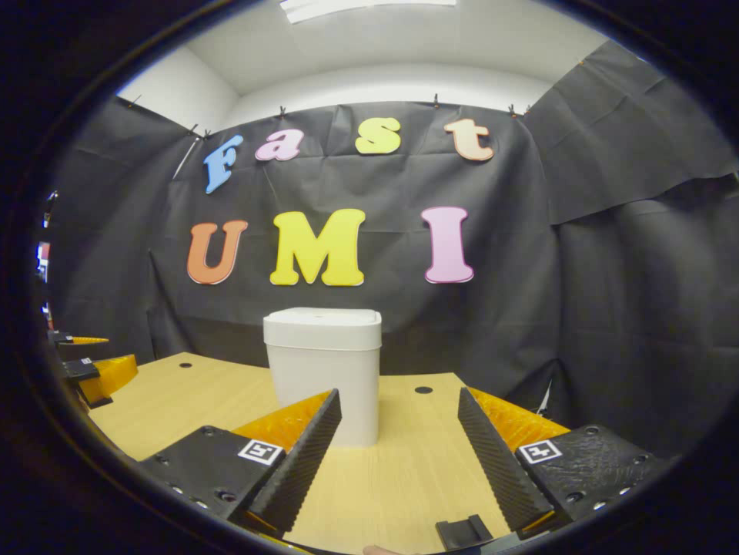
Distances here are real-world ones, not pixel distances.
**Question:** How much is the distance from pixel (216, 228) to pixel (589, 259)? A rough figure will do. Answer in a sentence.
**Answer:** My estimate is 136 cm.

**Question:** how far pixel (382, 212) from pixel (491, 237)
A rough figure will do. Tell me briefly.
**Answer:** Around 39 cm, point to point.

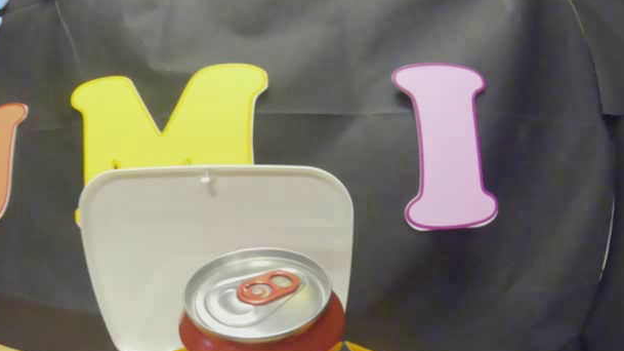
**Question:** How much is the distance from pixel (372, 327) to pixel (99, 85)? A rough figure will do. Answer in a sentence.
**Answer:** My estimate is 65 cm.

**Question:** how far pixel (492, 218) from pixel (412, 90)
A rough figure will do. Tell me briefly.
**Answer:** Around 25 cm, point to point.

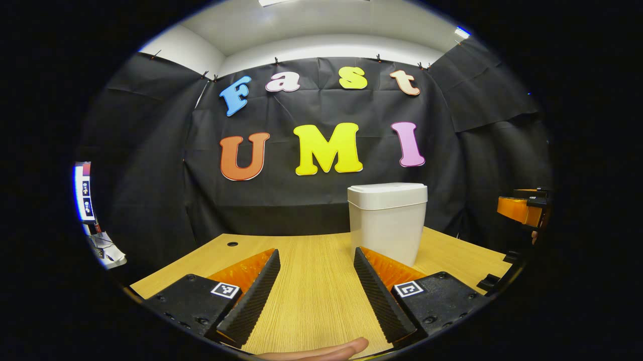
**Question:** How much is the distance from pixel (412, 166) to pixel (204, 91)? A rough figure will do. Answer in a sentence.
**Answer:** My estimate is 147 cm.

**Question:** how far pixel (389, 120) from pixel (356, 158)
A rough figure will do. Tell me briefly.
**Answer:** Around 35 cm, point to point.

